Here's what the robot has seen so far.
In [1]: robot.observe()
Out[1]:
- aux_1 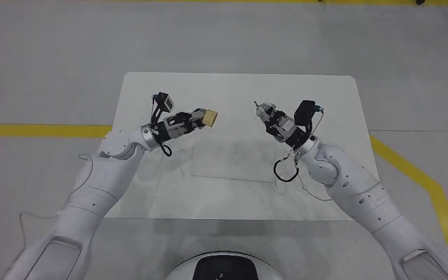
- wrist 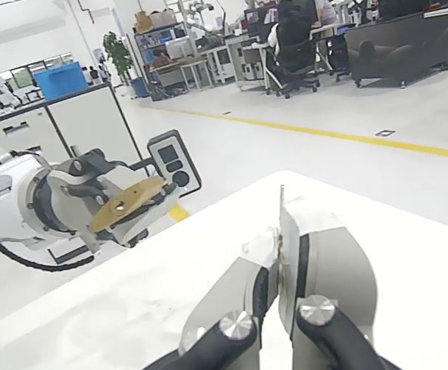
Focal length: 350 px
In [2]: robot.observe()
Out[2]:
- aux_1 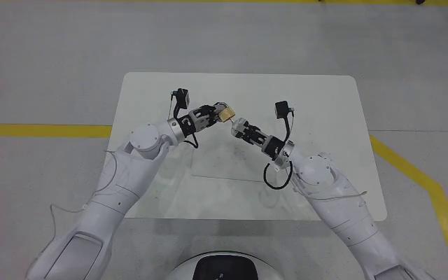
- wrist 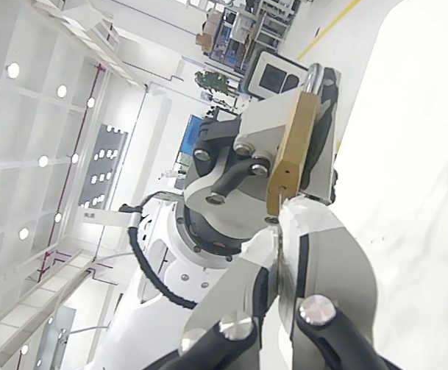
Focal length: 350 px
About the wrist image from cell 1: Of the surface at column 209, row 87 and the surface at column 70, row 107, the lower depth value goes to the surface at column 70, row 107.
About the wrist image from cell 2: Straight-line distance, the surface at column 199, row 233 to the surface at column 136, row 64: seven hundred eighty-one centimetres.
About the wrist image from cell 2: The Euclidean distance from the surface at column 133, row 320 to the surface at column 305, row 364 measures twenty-nine centimetres.
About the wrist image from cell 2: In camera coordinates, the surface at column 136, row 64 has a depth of seven hundred fifty centimetres.
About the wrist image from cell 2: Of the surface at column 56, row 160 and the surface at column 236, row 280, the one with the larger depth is the surface at column 56, row 160.
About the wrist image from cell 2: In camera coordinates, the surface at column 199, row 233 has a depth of twenty-six centimetres.
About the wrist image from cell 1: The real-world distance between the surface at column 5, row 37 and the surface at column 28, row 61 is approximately forty-nine centimetres.
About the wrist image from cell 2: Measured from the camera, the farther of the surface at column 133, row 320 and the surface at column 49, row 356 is the surface at column 49, row 356.
